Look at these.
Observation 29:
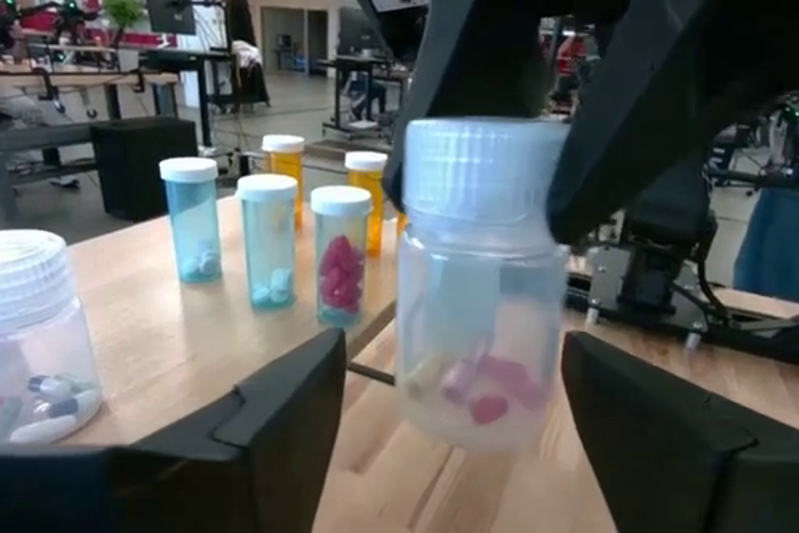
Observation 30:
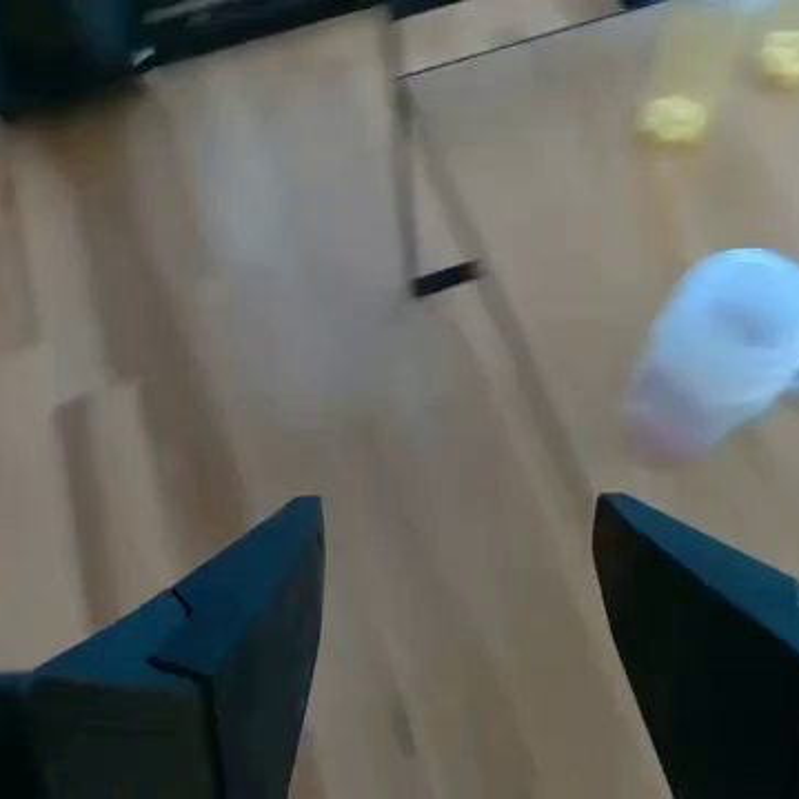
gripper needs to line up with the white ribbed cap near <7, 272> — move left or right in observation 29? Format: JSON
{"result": "left"}
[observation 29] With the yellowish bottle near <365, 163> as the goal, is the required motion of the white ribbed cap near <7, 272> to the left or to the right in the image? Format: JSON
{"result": "right"}
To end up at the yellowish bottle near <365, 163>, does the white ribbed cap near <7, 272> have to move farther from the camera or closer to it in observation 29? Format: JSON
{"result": "farther"}
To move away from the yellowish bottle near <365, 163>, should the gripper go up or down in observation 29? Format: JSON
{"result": "down"}
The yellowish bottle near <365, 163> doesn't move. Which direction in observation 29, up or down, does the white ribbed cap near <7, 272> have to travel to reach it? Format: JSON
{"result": "up"}
